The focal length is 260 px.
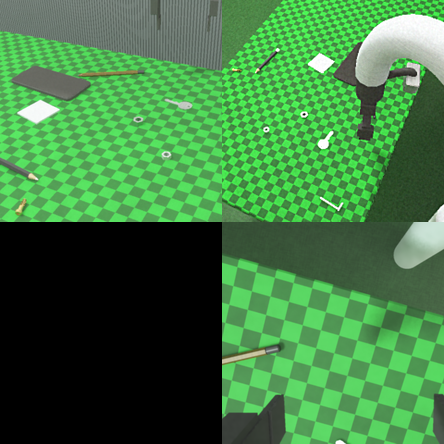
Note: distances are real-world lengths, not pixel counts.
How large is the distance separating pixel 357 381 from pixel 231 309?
0.15 m

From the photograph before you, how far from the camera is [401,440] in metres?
0.27

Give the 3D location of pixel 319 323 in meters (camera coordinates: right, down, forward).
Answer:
(-0.013, -0.009, 0.258)

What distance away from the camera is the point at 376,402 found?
0.26 meters

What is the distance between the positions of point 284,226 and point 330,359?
71.2 centimetres

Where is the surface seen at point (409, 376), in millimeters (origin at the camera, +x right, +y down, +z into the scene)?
(78, 44, 256)

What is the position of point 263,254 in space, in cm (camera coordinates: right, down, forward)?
(-22.8, -25.9, 86.5)

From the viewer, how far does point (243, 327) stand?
266mm

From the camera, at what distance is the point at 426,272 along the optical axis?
0.82 m

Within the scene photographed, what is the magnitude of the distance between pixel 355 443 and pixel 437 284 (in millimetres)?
696

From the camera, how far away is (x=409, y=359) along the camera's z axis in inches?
10.00

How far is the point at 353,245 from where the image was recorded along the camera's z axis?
0.83 meters

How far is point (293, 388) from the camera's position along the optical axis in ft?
0.89

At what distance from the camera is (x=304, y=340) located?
0.860 feet

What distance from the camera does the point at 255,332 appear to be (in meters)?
0.27
